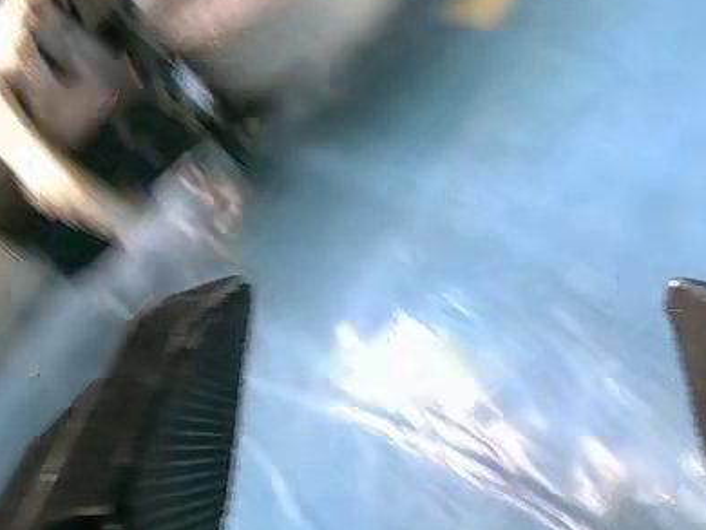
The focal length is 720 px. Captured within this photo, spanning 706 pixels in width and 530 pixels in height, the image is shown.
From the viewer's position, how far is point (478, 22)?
0.666 feet

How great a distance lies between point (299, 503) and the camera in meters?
0.171

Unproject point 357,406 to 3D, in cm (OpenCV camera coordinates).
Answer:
(0.1, 3.4, 17.3)

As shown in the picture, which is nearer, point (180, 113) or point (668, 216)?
point (668, 216)

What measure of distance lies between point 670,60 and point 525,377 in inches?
3.15

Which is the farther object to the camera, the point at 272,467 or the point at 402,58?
the point at 402,58

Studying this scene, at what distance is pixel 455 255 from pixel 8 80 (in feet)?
0.411

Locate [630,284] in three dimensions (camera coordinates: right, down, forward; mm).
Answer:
(56, 4, 142)

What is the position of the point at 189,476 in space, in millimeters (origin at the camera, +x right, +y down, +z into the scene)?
(-17, 22, 75)

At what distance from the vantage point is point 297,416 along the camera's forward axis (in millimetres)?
183

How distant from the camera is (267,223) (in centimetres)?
22.2

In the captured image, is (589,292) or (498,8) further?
(498,8)

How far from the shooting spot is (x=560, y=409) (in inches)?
5.51

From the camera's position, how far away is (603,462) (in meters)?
0.130

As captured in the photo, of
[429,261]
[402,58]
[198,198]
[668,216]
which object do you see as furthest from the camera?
[198,198]

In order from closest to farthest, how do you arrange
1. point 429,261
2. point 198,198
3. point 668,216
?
point 668,216 → point 429,261 → point 198,198

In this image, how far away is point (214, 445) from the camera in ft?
0.272

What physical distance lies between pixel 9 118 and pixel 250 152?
77 millimetres

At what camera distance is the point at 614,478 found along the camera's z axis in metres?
0.127

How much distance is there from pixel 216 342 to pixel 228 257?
5.62 inches

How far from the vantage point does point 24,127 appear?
18.3 cm

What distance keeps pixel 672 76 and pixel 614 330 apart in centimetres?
6.1
